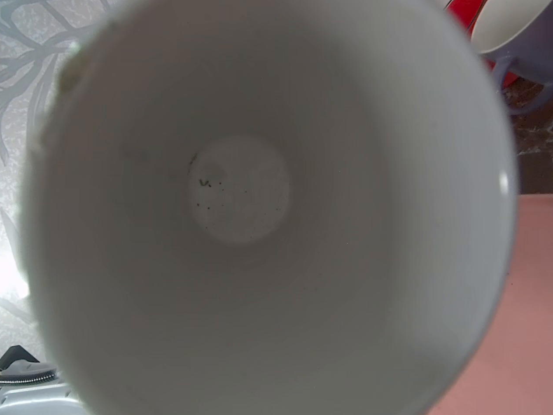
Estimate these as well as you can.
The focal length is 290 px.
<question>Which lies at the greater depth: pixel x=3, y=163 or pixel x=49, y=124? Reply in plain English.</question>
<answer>Pixel x=3, y=163 lies farther out.</answer>
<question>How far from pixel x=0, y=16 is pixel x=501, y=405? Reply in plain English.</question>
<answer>It's about 40.0 inches.</answer>
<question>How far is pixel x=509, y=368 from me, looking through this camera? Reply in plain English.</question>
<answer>I'd estimate 9.3 inches.</answer>
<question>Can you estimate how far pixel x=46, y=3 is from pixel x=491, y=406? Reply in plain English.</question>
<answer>Roughly 38.1 inches in a straight line.</answer>
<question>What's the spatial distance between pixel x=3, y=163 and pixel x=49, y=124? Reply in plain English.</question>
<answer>About 32.8 inches, straight-line.</answer>
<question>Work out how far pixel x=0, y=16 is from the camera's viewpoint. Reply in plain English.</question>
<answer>Estimated at 24.2 inches.</answer>
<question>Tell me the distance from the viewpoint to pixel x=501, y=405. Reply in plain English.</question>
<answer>Estimated at 9.1 inches.</answer>
